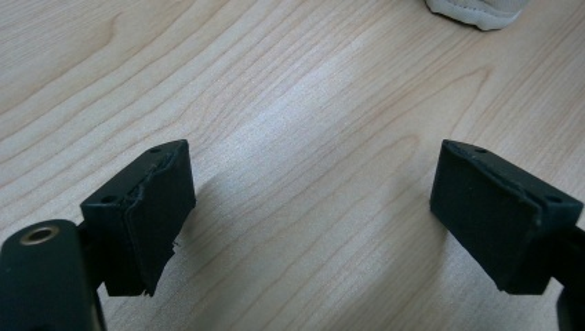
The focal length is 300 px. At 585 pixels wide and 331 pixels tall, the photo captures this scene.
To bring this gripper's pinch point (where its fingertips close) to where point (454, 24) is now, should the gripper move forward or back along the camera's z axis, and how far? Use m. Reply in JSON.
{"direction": "forward", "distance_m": 0.023}

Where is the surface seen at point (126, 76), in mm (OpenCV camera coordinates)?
(-67, -36, 121)

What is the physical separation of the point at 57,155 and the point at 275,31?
0.098 m

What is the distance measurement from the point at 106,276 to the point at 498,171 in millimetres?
88

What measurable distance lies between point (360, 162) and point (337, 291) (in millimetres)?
44

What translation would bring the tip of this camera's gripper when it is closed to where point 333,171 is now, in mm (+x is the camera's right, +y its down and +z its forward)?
(4, -4, -7)

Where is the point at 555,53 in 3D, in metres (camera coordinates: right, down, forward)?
(0.115, -0.049, 0.129)

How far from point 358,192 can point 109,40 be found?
12.2 centimetres

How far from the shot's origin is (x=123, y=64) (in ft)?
0.404

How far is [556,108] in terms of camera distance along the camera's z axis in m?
0.117

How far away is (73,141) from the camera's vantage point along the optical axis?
0.356 ft

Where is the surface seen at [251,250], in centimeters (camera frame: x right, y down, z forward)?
(-1.2, 2.7, 9.4)

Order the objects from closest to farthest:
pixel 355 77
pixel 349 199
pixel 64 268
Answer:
pixel 64 268 → pixel 349 199 → pixel 355 77

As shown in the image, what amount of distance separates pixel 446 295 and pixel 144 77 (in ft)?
0.439

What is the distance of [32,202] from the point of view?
0.099 metres

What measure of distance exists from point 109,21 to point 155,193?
108mm

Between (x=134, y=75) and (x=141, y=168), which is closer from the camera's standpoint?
(x=141, y=168)

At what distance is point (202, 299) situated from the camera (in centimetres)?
8.8

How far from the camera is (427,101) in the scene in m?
0.118

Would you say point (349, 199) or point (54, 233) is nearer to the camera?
point (54, 233)

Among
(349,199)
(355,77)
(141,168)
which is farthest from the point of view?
(355,77)

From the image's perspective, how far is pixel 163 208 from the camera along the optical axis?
72 mm

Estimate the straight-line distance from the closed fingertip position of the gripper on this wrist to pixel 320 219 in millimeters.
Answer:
18

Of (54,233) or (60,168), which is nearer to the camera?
(54,233)

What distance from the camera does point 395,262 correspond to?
0.093 metres

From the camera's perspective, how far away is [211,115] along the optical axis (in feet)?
0.374

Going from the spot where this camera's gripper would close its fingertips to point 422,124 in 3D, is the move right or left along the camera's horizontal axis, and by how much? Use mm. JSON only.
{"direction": "right", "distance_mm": 40}
